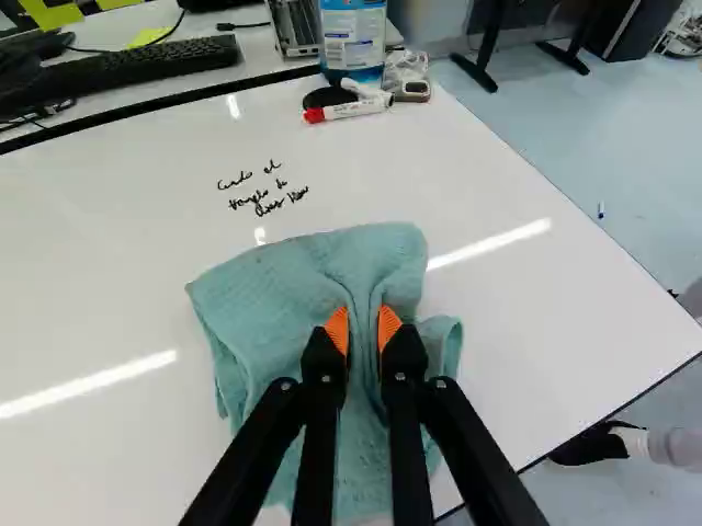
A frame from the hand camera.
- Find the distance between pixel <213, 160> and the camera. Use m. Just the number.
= 0.350
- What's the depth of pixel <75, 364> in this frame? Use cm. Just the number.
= 21.6
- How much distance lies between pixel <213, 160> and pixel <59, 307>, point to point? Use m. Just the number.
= 0.232
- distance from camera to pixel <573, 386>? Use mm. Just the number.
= 206
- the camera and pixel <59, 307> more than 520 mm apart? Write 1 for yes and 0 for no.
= 0
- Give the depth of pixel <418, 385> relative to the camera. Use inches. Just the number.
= 4.9
